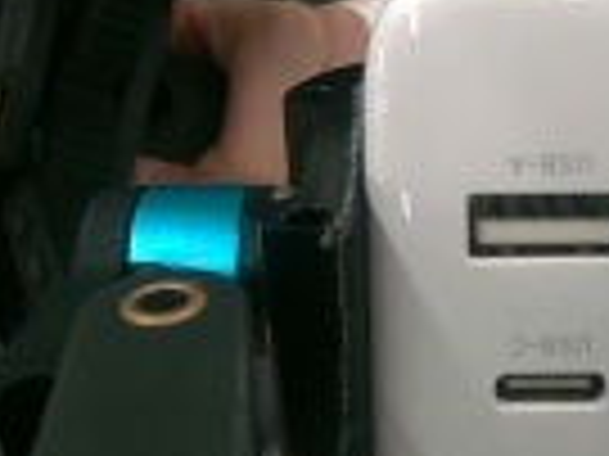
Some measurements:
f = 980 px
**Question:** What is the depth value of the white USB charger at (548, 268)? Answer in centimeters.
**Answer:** 9.2 cm

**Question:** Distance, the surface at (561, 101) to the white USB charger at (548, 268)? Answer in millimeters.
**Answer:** 16 mm

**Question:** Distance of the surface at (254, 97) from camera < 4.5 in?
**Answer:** no

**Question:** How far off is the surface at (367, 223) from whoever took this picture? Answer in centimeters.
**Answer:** 9.5 cm

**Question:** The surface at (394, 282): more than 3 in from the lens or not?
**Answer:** yes

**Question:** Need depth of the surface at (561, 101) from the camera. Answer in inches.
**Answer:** 3.6 in

